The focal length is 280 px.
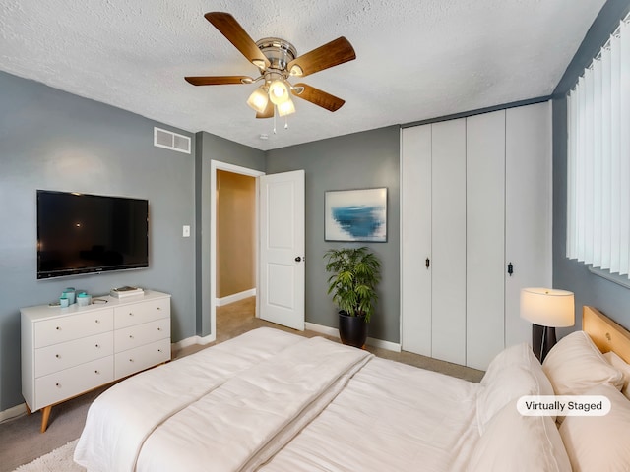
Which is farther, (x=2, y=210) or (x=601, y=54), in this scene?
(x=2, y=210)

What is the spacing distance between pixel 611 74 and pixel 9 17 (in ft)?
10.2

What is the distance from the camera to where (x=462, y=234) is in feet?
9.40

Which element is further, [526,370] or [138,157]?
[138,157]

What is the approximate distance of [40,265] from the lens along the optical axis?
2209 mm

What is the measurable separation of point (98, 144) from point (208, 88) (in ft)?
3.89

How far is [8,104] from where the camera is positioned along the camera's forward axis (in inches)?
82.8

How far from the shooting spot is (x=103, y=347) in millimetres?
2266

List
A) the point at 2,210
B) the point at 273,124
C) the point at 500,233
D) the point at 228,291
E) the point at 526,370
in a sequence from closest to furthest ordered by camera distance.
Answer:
the point at 526,370 < the point at 2,210 < the point at 500,233 < the point at 273,124 < the point at 228,291

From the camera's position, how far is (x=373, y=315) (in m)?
3.41

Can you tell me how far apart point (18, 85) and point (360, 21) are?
8.43 ft

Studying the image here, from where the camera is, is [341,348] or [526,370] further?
[341,348]

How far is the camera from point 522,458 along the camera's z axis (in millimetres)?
737

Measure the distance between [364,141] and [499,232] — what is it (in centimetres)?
177

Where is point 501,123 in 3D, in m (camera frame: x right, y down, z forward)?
(1.77, -1.07, 2.69)

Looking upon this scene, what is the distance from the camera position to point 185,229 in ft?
10.9

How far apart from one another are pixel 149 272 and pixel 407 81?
3.06 m

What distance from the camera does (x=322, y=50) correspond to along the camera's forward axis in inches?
56.1

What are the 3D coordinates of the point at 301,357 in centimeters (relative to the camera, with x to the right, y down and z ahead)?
(-8, 74, 172)

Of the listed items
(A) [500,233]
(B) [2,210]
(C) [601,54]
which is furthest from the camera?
(A) [500,233]

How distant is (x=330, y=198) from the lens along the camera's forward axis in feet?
12.1

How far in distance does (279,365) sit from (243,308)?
3.47 metres

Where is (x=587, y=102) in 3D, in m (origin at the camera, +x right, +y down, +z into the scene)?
(1.56, -0.77, 1.62)
